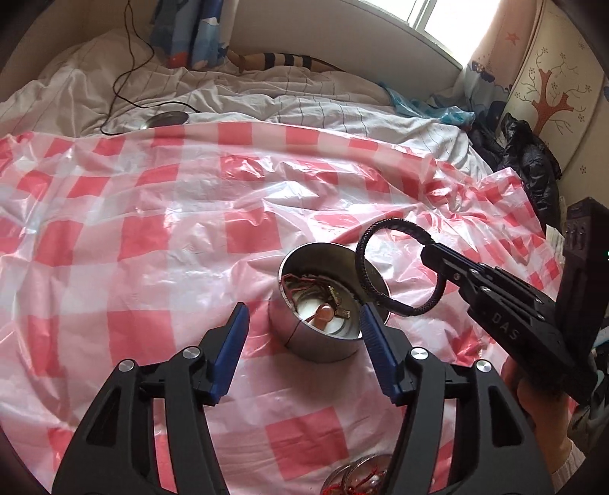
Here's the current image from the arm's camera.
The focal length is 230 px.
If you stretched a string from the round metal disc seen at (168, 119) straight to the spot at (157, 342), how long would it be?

40.5cm

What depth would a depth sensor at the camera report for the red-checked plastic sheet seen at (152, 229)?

19.6cm

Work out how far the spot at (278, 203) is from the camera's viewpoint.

27.7cm

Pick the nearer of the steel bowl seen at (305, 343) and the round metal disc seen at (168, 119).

the steel bowl

